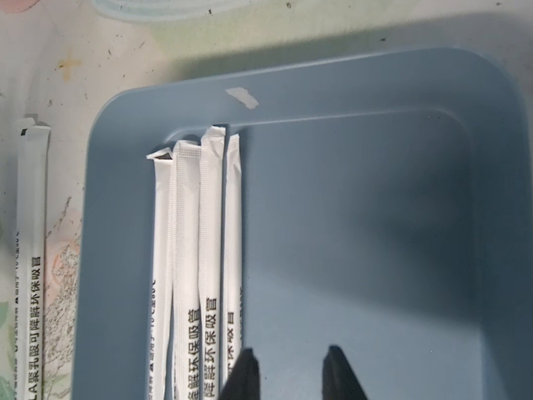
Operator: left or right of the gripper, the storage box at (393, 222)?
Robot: The answer is right.
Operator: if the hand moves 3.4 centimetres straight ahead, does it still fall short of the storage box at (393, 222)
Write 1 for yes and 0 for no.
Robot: 1
